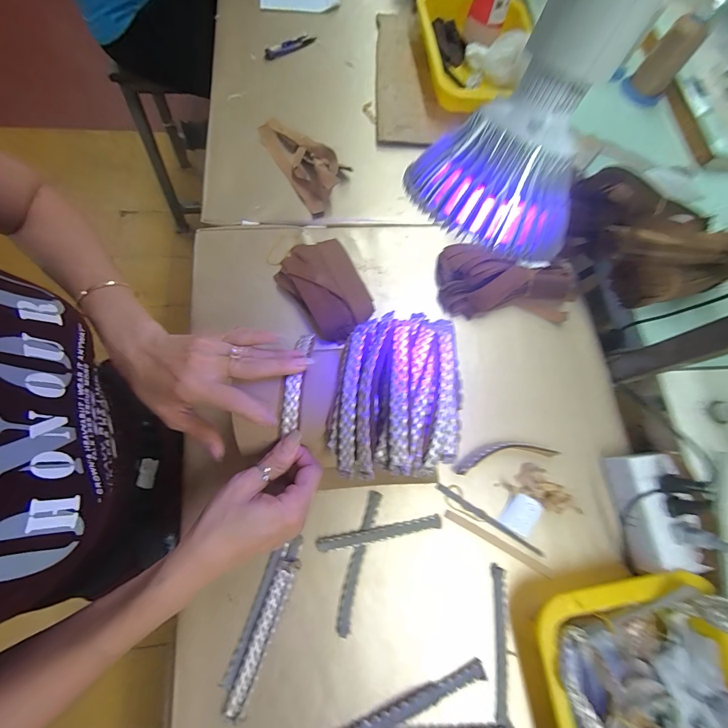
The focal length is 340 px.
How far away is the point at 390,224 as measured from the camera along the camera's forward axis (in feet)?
1.617

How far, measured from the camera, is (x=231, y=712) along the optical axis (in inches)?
11.79

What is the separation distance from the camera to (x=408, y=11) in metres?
0.614

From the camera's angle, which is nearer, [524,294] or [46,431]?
[46,431]

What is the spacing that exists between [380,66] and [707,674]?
2.946 ft

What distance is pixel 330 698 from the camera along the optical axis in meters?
0.317

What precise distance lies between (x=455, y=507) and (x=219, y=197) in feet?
1.672

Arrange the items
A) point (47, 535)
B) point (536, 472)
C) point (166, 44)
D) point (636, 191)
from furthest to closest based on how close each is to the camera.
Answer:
point (166, 44), point (636, 191), point (536, 472), point (47, 535)

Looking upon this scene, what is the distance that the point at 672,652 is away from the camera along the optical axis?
332mm

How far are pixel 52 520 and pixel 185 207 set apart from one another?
1220 millimetres

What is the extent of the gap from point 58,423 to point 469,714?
43.4cm

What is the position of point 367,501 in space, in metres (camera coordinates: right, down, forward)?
(0.003, 0.151, 0.371)

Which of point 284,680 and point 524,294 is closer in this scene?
point 284,680

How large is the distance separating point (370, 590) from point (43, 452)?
304 millimetres

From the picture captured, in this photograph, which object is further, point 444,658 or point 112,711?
point 112,711

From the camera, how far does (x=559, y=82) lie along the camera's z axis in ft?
0.440

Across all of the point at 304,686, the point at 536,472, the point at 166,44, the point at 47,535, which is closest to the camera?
the point at 47,535

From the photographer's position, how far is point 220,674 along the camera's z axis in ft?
1.031

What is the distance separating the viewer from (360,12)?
0.611m

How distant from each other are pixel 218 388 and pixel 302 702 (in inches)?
12.04

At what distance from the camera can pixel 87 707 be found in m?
0.846

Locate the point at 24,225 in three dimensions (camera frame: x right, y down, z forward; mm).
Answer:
(-325, -133, 323)

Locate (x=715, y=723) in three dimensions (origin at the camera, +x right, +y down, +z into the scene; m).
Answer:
(0.320, 0.327, 0.307)
